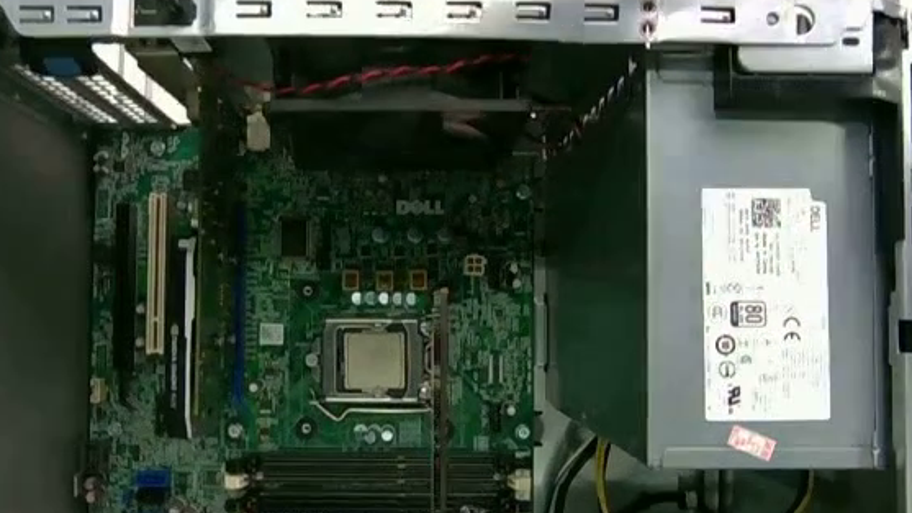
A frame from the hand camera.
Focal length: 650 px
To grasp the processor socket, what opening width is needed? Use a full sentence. Side to side, the width of the processor socket is about 2.1 inches.
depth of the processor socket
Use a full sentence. The camera's distance to the processor socket comes out to 13.9 inches.
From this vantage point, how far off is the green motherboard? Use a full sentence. Along the camera's viewing axis, the green motherboard is 14.1 inches out.
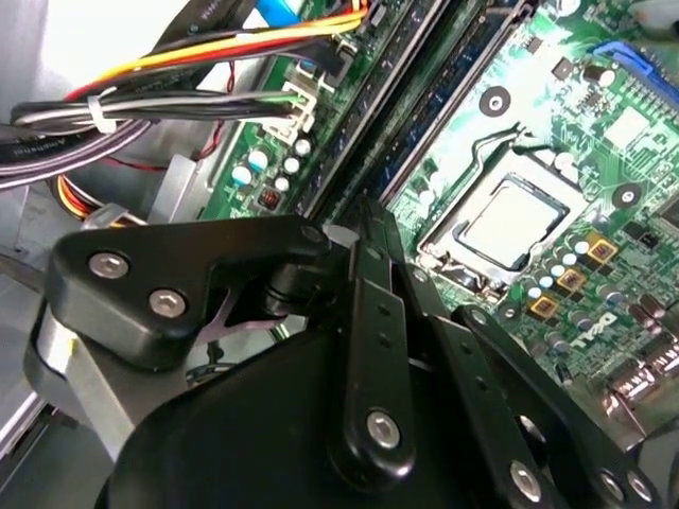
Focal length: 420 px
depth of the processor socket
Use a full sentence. The camera's distance to the processor socket comes out to 7.0 inches.
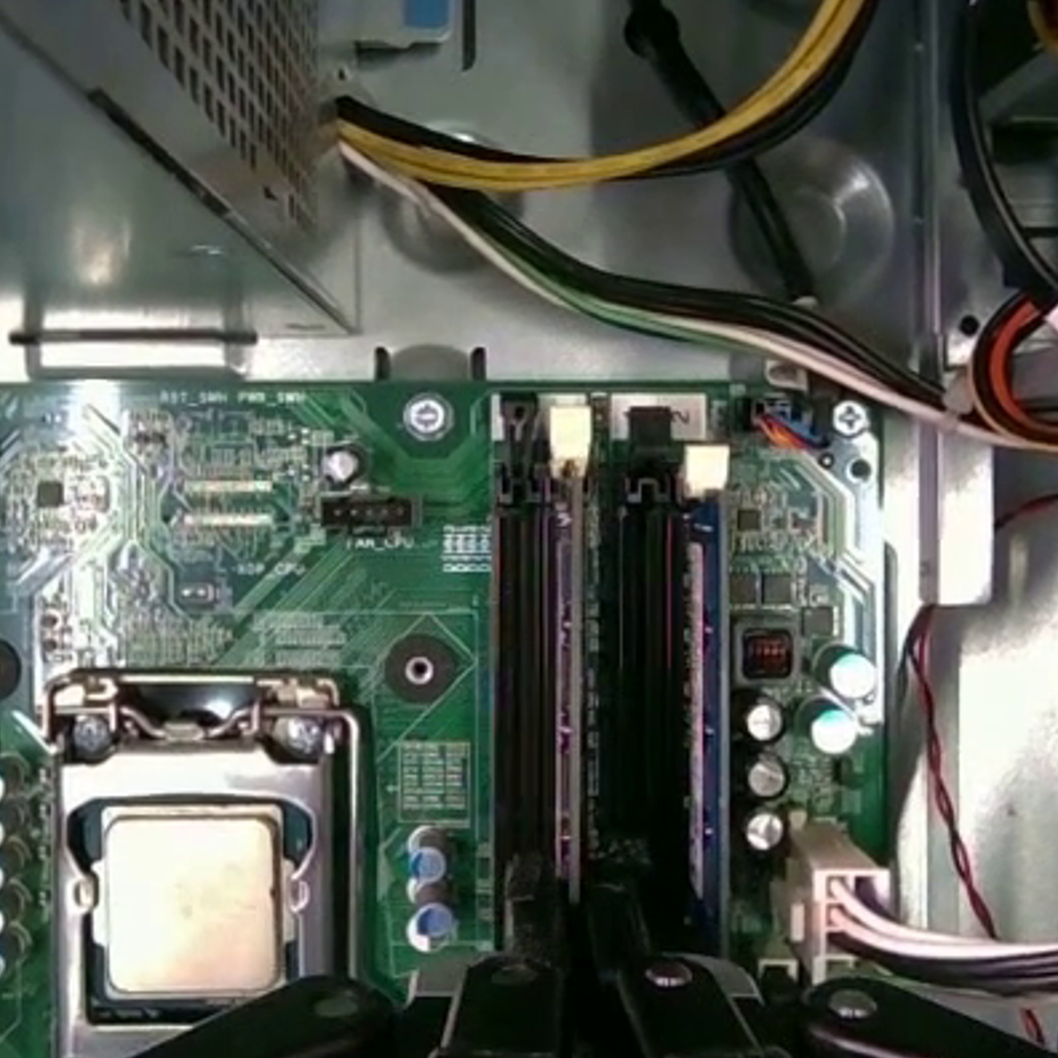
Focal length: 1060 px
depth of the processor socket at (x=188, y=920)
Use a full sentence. The camera's distance to the processor socket at (x=188, y=920) comes out to 6.9 inches.
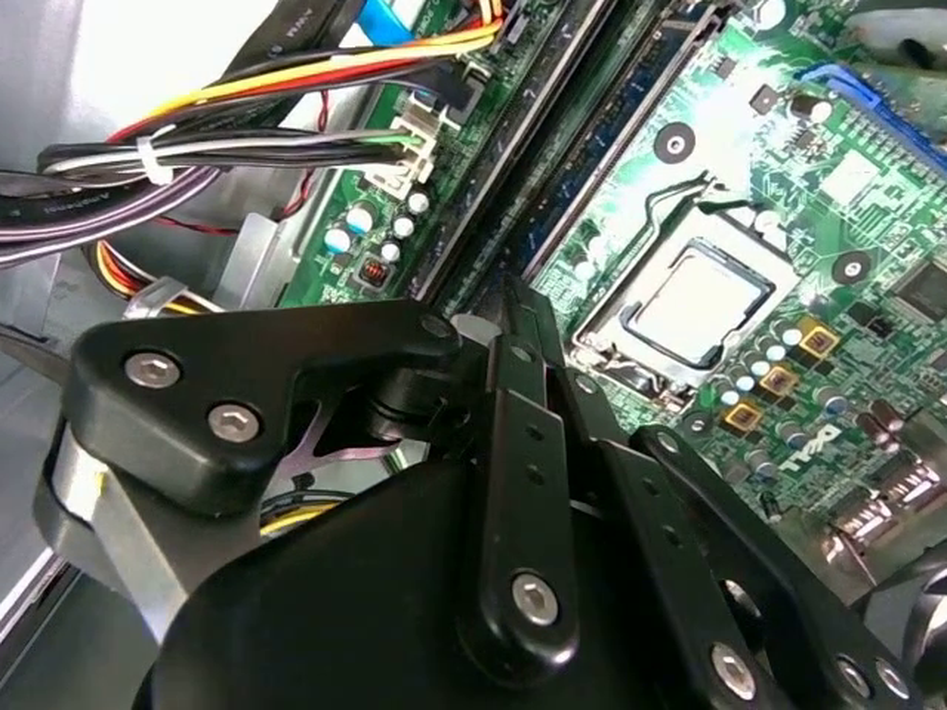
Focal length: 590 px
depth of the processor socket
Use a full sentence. The camera's distance to the processor socket comes out to 7.4 inches.
